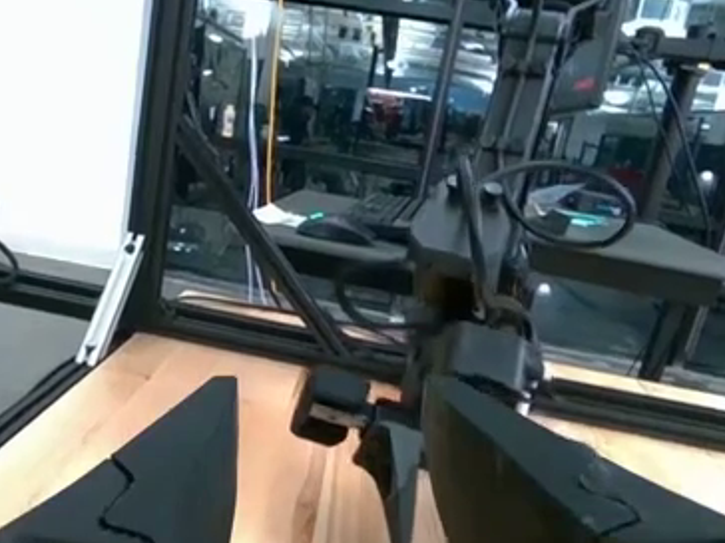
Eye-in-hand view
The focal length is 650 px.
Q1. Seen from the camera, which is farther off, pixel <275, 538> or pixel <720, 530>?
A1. pixel <275, 538>

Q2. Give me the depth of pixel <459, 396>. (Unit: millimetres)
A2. 98

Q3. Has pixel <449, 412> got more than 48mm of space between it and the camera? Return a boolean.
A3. true

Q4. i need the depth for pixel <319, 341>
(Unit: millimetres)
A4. 687

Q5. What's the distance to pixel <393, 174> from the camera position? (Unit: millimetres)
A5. 3468

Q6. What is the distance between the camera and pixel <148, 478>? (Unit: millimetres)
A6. 65

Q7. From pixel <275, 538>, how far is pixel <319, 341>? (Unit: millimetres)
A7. 301

